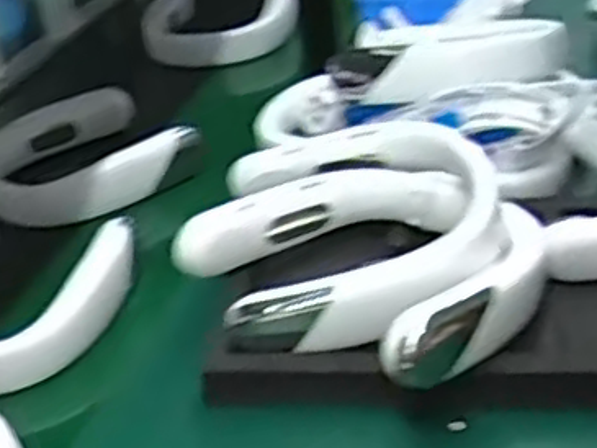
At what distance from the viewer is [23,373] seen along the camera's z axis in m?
0.738

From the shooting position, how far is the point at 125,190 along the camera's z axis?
946mm

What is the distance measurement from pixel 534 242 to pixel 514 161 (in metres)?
0.190

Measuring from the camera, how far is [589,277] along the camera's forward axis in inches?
28.84

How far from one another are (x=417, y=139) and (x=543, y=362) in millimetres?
190

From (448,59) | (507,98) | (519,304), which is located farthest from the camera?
(448,59)

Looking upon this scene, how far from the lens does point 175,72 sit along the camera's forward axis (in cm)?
133.8

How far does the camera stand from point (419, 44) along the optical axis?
1.054 m

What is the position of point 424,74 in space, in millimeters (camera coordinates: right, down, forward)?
(131, -156, 1063)

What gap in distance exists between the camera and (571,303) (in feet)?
2.307

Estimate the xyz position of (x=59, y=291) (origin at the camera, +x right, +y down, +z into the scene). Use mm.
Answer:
(-188, 54, 782)

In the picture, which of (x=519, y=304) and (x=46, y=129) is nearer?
(x=519, y=304)

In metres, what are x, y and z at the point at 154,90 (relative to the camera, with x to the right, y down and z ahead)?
(-0.193, -0.179, 1.340)

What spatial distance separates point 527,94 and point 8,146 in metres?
0.521

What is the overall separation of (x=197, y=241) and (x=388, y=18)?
57.0 centimetres

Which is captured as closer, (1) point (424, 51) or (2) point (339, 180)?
(2) point (339, 180)

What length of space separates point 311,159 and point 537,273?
0.200 metres

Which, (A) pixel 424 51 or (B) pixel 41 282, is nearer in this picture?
(B) pixel 41 282

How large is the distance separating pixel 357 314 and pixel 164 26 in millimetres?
796

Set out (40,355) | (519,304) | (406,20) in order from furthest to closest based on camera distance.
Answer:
(406,20) → (40,355) → (519,304)

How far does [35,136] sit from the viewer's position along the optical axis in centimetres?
105.7

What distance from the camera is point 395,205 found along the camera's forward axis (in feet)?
2.594

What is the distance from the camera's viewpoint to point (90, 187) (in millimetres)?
940
